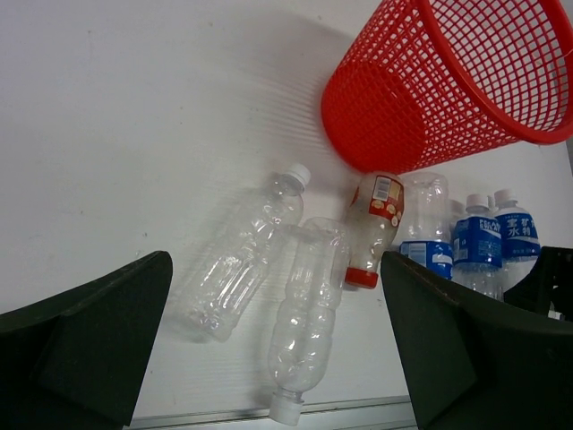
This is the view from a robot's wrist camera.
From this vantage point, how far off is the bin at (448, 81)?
Approximately 32.0 centimeters
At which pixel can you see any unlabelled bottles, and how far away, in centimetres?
(246, 255), 38.0 centimeters
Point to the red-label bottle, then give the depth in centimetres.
(372, 228), 42.6 centimeters
